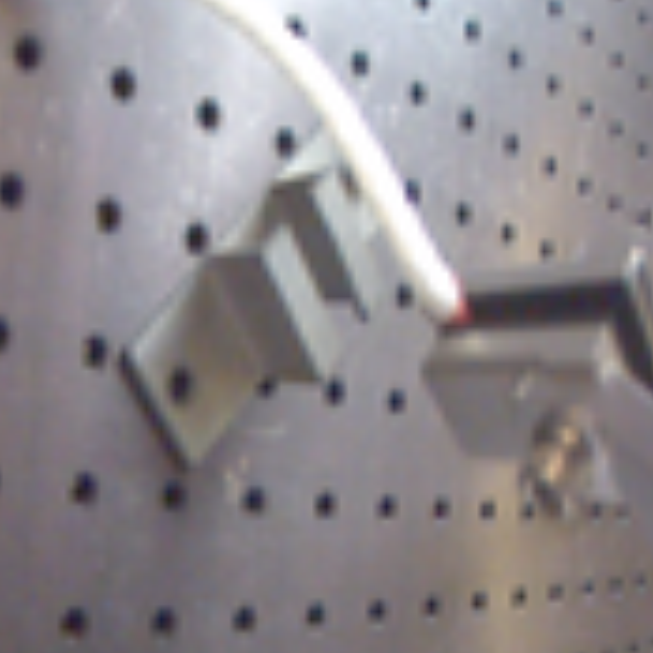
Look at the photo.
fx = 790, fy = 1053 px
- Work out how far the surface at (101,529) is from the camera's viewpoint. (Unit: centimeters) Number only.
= 18.4
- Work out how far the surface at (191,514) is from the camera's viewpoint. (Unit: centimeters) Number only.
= 20.1
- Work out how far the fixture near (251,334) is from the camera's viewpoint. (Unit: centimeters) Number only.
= 20.3
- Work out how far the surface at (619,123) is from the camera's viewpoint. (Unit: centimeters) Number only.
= 33.3
